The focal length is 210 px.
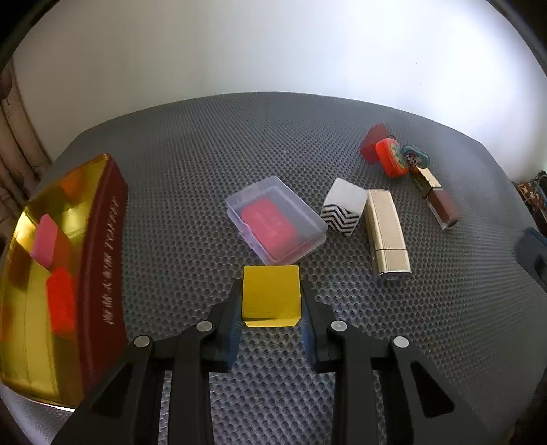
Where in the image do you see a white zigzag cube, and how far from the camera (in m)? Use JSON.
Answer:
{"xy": [344, 205], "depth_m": 0.147}

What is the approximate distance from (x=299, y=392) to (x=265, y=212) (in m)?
0.126

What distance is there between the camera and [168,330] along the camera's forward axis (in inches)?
4.80

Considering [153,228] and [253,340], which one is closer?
[253,340]

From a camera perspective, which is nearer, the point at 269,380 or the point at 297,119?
the point at 269,380

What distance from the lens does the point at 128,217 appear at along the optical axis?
0.582 ft

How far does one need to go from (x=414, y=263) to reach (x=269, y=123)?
0.253 m

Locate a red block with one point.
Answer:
(62, 301)

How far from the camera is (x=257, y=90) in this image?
1.171 ft

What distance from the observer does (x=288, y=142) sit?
0.244 m

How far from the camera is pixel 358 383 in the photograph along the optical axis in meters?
0.045

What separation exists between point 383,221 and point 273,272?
3.95 inches

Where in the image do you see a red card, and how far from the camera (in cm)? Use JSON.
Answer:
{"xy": [277, 223], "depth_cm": 14.9}

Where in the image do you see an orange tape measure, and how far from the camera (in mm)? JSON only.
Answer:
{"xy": [391, 157], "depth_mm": 186}

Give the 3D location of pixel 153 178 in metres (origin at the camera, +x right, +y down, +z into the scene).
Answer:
(-0.137, -0.061, 0.211)

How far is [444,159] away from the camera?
0.842ft

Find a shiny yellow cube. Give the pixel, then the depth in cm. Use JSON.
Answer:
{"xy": [271, 296], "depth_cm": 9.8}

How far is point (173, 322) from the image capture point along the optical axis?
0.413ft

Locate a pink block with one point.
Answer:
(44, 240)

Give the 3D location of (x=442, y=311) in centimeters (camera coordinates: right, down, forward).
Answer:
(14.2, 6.7, 12.5)

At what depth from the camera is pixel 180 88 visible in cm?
33.6

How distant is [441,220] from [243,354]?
22.4 centimetres

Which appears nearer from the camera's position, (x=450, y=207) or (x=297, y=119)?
(x=450, y=207)
